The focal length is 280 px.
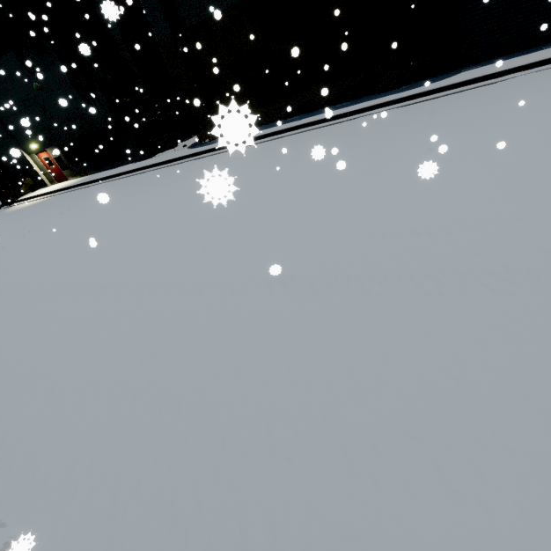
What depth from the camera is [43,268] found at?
25.9 feet

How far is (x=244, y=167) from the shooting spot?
1031 cm

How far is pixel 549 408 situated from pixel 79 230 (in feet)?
40.2

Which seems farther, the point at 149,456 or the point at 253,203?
the point at 253,203

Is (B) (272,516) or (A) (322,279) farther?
(A) (322,279)

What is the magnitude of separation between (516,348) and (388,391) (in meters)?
1.15

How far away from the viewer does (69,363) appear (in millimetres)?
4093

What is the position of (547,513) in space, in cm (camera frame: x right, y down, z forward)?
(159, 139, 164)

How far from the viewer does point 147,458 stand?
2.62 metres

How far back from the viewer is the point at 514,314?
2679mm

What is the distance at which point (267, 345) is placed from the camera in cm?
326

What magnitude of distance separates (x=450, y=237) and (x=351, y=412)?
9.29 ft

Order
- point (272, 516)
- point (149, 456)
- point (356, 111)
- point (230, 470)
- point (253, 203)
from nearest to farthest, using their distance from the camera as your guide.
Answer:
point (272, 516), point (230, 470), point (149, 456), point (253, 203), point (356, 111)

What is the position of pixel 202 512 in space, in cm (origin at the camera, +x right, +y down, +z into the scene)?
(-56, 180, 214)

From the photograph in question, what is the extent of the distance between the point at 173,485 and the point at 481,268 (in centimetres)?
382

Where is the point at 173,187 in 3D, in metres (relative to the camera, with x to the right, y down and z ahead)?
(-4.00, -3.49, 11.09)

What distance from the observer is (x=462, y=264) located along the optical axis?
3379 millimetres

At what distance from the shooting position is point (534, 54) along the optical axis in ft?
33.0

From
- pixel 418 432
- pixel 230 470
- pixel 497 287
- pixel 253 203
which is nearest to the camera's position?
pixel 418 432

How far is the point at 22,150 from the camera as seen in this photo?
21.3 metres

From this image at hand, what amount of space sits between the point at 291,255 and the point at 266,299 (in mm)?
1043

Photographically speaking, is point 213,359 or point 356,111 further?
point 356,111

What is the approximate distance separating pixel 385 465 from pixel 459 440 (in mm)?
561
